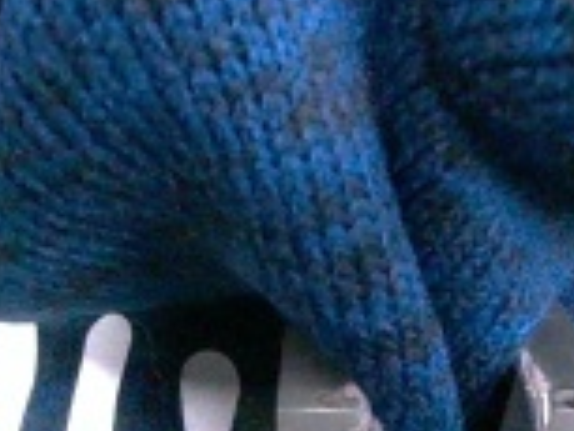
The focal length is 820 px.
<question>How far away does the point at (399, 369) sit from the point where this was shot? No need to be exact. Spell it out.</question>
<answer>Eight centimetres</answer>
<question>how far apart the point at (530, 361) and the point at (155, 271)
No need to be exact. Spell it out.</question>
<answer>Four centimetres</answer>
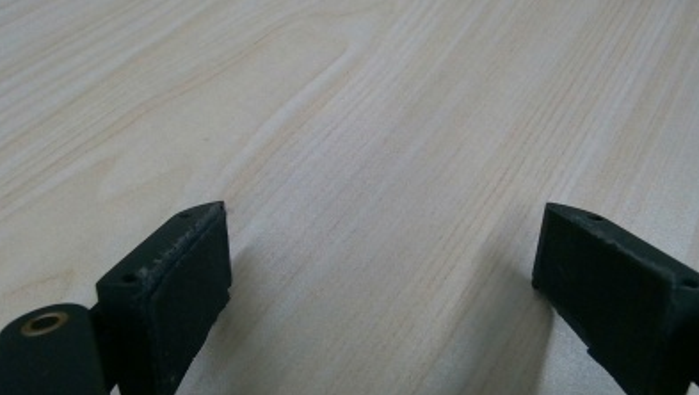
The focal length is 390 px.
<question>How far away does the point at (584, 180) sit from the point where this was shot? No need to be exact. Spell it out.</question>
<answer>Twelve centimetres</answer>
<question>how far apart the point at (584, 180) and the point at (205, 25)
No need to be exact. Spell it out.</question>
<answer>Fifteen centimetres</answer>
